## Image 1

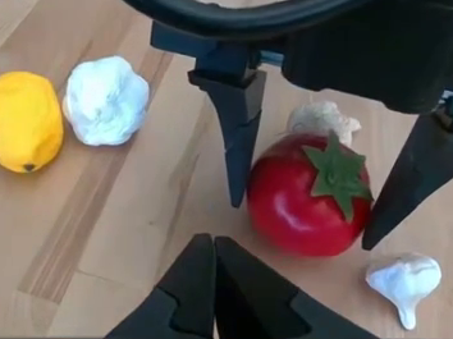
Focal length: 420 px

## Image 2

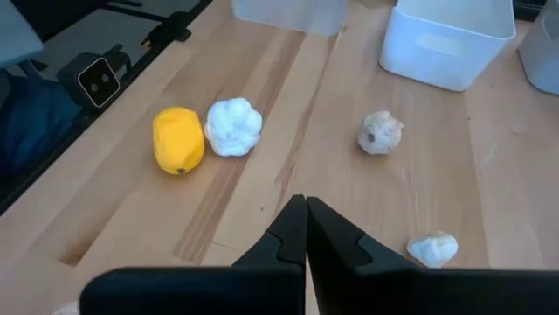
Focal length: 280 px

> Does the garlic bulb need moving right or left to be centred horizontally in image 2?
Left.
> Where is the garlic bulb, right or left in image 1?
Right.
